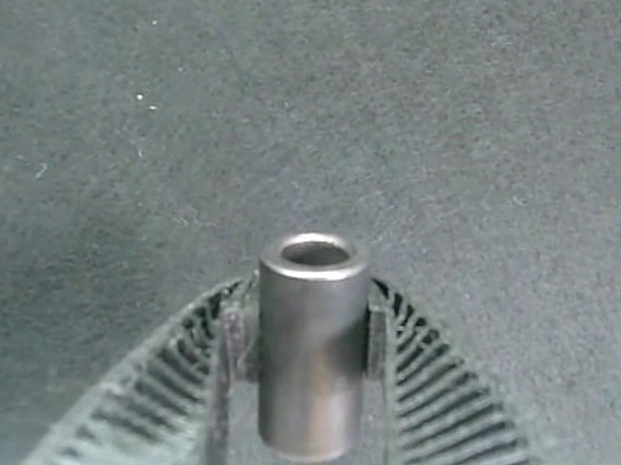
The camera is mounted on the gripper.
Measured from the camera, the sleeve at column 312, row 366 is 120 millimeters away.
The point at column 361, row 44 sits 195 millimeters from the camera.
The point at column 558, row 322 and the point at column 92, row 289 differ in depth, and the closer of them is the point at column 92, row 289.
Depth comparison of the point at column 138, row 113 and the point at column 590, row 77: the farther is the point at column 590, row 77.
